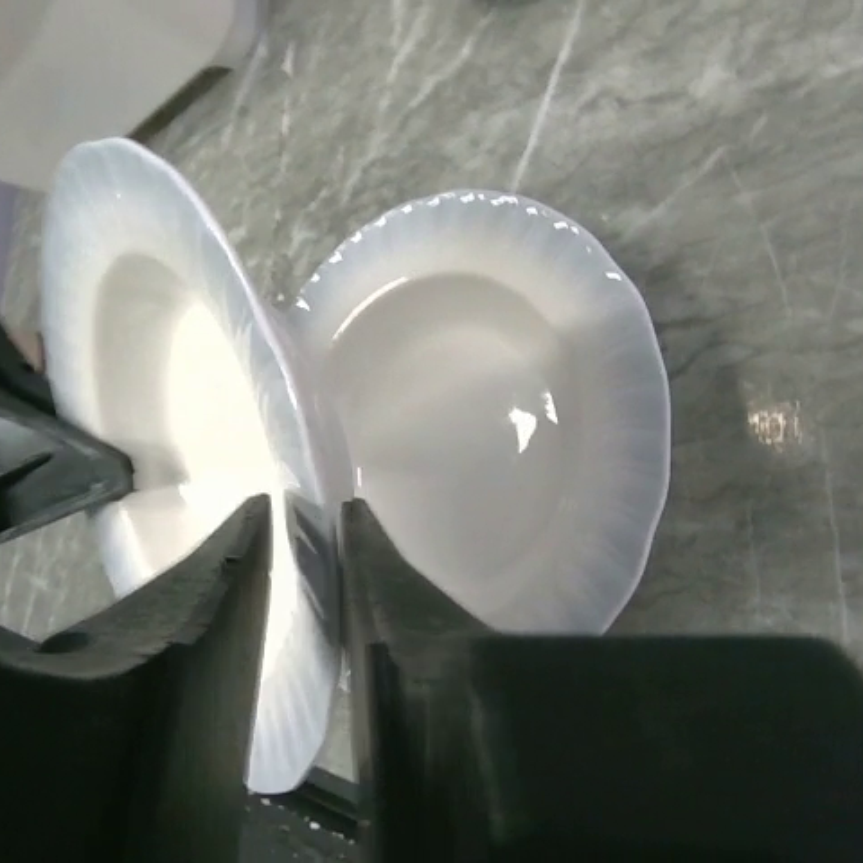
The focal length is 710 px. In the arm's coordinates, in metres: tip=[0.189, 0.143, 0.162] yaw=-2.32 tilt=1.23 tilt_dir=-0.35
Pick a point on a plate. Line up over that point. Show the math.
Plate: pixel (477, 340)
Where the gripper would land: (616, 533)
Error right in the picture: about -0.068 m
Error up in the picture: about 0.088 m
Picture right, in the arm's axes = (cos(yaw), sin(yaw)) = (cos(-2.32), sin(-2.32)) = (-0.681, -0.732)
Picture up, in the arm's axes = (-sin(yaw), cos(yaw)) = (0.732, -0.681)
Move = error right * picture right + error up * picture up = -0.068 * (-0.681, -0.732) + 0.088 * (0.732, -0.681) = (0.111, -0.010) m
New position = tip + move = (0.189, 0.143) + (0.111, -0.010) = (0.300, 0.133) m
Length of the move = sqrt(0.111^2 + (-0.010)^2) = 0.111 m
Already lined up (within 0.02 m)? 0.111 >= 0.02, so no
